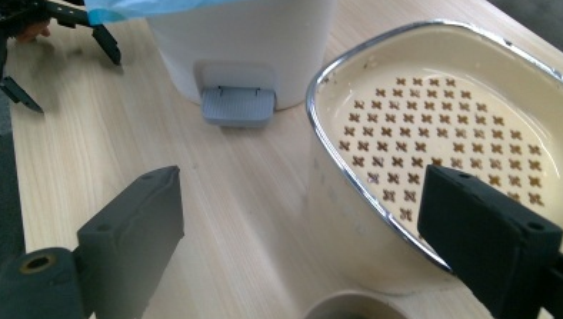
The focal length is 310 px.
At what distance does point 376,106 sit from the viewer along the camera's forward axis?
0.203 m

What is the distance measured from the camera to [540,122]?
0.190 metres

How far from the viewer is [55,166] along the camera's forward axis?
11.26 inches

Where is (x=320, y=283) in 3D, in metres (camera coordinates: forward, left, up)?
(0.241, -0.030, -0.097)

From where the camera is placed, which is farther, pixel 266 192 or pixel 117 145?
pixel 117 145

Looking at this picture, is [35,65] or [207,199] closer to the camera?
[207,199]

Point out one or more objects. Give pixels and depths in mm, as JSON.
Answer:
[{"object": "small cup", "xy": [350, 315], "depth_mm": 190}]

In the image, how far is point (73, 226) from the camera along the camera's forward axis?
0.257 meters

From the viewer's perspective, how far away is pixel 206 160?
0.962ft

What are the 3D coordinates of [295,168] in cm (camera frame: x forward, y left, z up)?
(29.2, -1.3, -0.8)

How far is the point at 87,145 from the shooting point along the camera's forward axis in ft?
0.982

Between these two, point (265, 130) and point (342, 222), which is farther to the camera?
point (265, 130)

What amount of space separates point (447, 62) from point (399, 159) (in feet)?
0.279

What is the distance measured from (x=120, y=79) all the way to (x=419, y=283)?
0.348 meters

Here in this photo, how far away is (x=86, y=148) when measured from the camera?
0.297m

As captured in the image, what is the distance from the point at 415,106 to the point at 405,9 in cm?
29.2

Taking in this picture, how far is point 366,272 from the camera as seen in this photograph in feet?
0.666

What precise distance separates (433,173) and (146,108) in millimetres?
304
